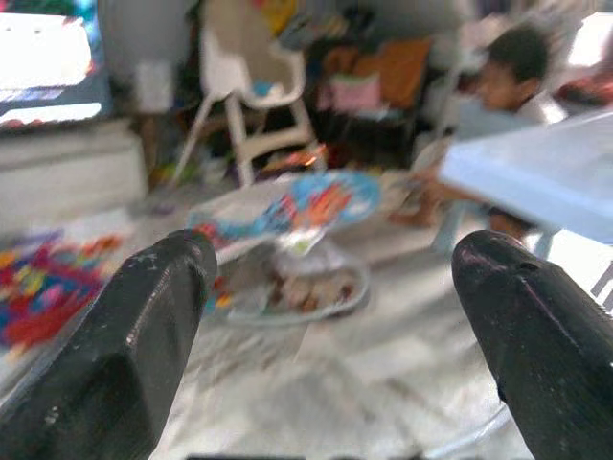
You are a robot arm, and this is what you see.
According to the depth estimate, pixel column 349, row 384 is 1043mm from the camera.
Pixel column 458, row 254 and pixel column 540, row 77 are 1256mm apart.
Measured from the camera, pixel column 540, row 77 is 1101mm away.
